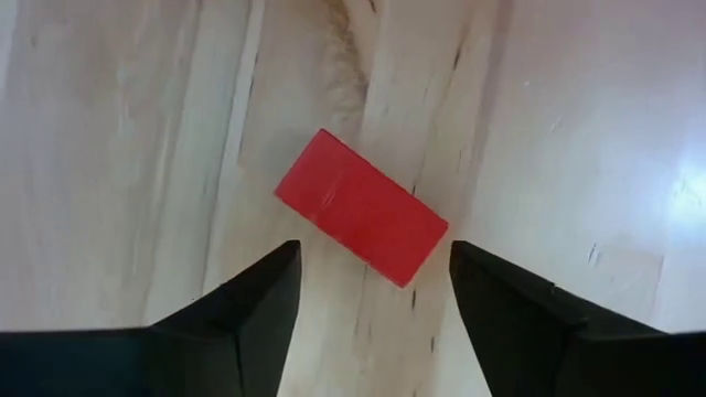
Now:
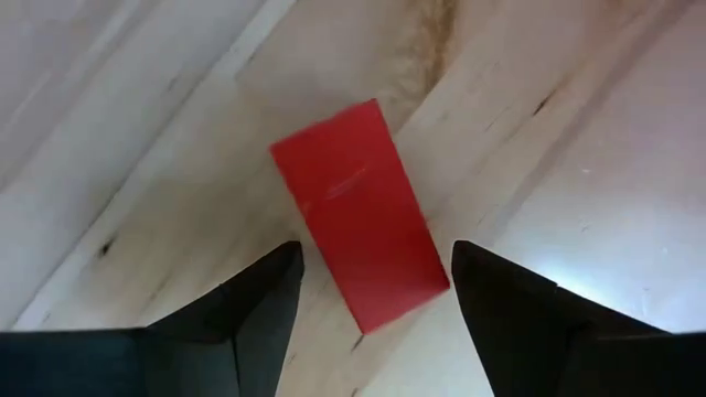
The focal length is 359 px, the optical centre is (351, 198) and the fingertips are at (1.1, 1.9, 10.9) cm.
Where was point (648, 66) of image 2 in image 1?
out of view
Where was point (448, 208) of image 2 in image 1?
[426, 172]
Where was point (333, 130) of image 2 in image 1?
[308, 159]
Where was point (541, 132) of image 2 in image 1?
[470, 76]
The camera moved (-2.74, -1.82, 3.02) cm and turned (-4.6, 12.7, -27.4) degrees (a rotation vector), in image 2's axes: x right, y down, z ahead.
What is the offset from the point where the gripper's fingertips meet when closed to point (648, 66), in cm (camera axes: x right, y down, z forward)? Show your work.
Same point in image 1: out of view, so can't triangulate
Estimated depth ≈ 12.4 cm
Right of the camera = (x - centre x) · depth / focal length = (648 - 351) · 12.4 / 359 = 10.3 cm
Down from the camera = (y - centre y) · depth / focal length = (66 - 198) · 12.4 / 359 = -4.6 cm
Offset = (right, down, depth) - fingertips = (10.3, -4.6, 12.4) - (1.1, 1.9, 10.9) = (9.2, -6.5, 1.5) cm
Between the fingers? no
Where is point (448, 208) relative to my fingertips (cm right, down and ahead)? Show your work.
Same point in image 1: (426, 172)
Lens distortion: small
Corrected for the turn = (426, 172) rotated by (4.6, -12.7, 27.4) degrees = (359, 163)
Disparity in x = 359 - 448 = -89 px
Pixels from centre = 359 - 351 = 8 px
Depth = (focal length · move right - pixels from centre · move ahead) / disparity = (359 · (-2.74) - 8 · 3.02) / (-89) = (-983.66 - 24.16) / (-89) = -1007.82 / (-89) = 11.3 cm
Right of the camera = (x - centre x) · depth / focal length = (448 - 351) · 11.3 / 359 = 3.1 cm
Down from the camera = (y - centre y) · depth / focal length = (208 - 198) · 11.3 / 359 = 0.3 cm
Offset = (right, down, depth) - fingertips = (3.1, 0.3, 11.3) - (1.1, 1.9, 10.9) = (2.0, -1.6, 0.4) cm
Between the fingers? maybe
